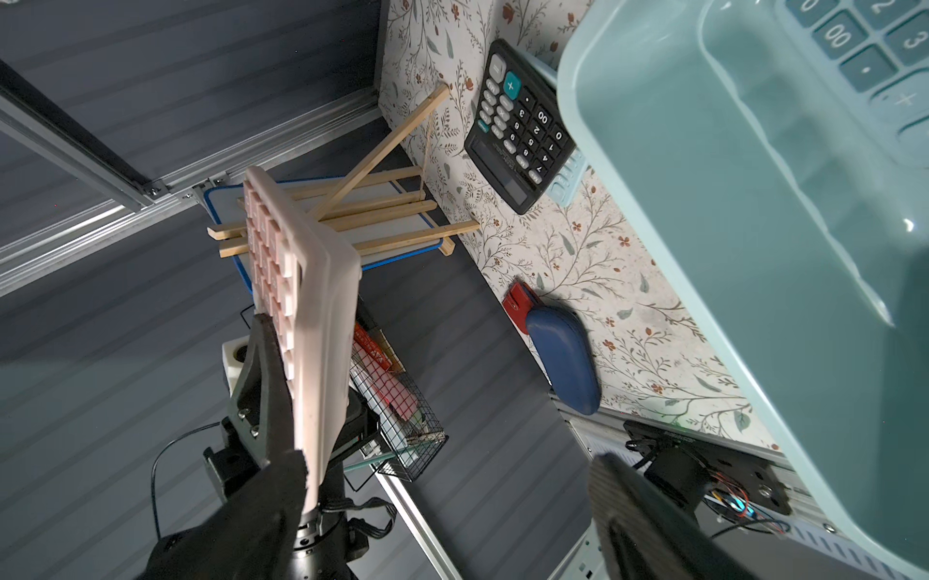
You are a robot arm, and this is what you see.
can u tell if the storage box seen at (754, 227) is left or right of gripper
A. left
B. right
B
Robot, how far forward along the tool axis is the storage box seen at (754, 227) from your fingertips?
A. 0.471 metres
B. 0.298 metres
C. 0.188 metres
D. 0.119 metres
D
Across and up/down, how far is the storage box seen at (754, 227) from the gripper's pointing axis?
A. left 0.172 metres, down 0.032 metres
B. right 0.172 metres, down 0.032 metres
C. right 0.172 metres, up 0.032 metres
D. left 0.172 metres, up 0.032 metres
C
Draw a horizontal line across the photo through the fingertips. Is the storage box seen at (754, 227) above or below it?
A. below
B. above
B
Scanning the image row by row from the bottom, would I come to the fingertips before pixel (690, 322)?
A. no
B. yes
B
